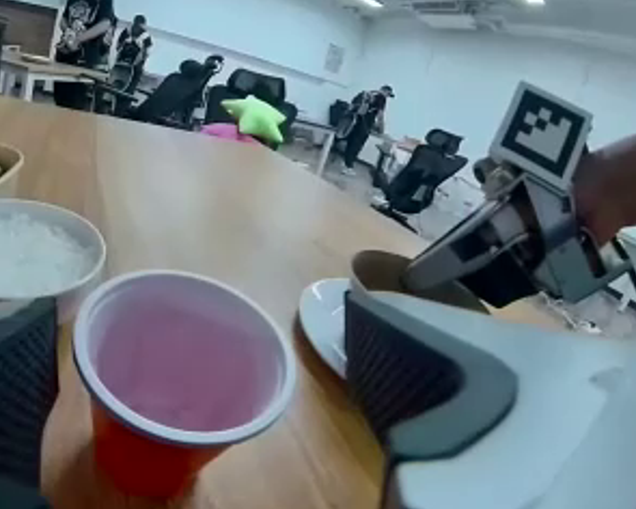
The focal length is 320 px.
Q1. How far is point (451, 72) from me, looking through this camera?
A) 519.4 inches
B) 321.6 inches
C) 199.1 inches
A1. C) 199.1 inches

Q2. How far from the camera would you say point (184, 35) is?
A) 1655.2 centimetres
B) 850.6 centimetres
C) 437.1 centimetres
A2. C) 437.1 centimetres

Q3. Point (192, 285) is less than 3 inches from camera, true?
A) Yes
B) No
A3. B) No

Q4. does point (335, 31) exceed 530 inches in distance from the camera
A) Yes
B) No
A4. B) No

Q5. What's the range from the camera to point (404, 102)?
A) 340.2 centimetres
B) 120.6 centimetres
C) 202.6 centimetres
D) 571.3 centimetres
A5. D) 571.3 centimetres

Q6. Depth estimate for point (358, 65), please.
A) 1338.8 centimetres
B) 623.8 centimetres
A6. B) 623.8 centimetres

